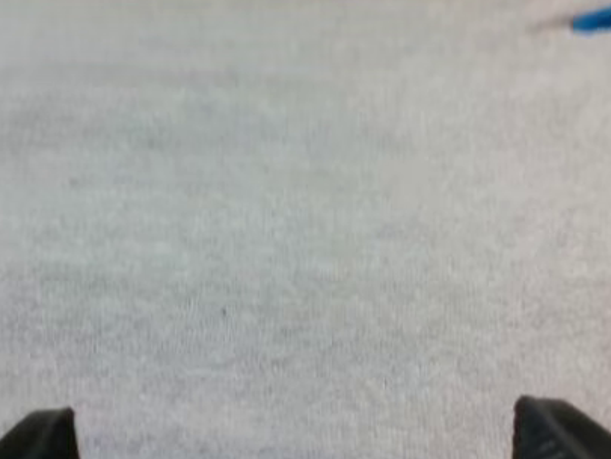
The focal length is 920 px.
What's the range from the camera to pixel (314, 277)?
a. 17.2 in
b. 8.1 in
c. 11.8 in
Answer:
a. 17.2 in
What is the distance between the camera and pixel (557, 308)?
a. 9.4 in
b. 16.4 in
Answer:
b. 16.4 in
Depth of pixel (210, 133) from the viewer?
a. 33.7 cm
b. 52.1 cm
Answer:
b. 52.1 cm
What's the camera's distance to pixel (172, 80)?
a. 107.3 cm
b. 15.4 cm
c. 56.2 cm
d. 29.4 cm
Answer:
c. 56.2 cm
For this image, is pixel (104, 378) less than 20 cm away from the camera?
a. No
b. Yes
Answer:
a. No
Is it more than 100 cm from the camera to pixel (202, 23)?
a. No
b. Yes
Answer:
a. No
